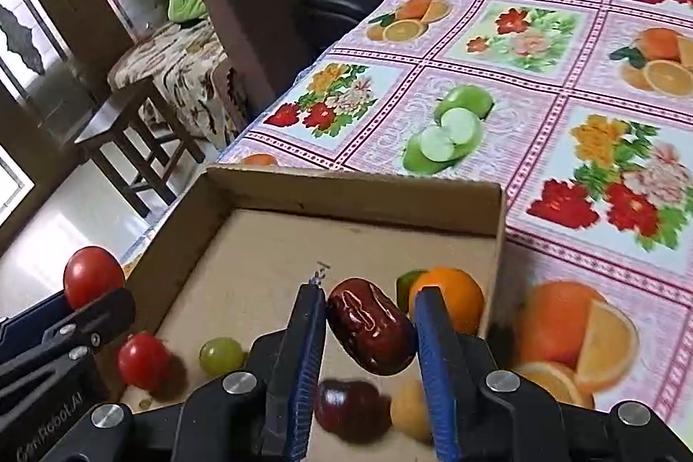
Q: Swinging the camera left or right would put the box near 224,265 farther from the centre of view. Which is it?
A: Right
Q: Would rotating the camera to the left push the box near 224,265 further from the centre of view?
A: No
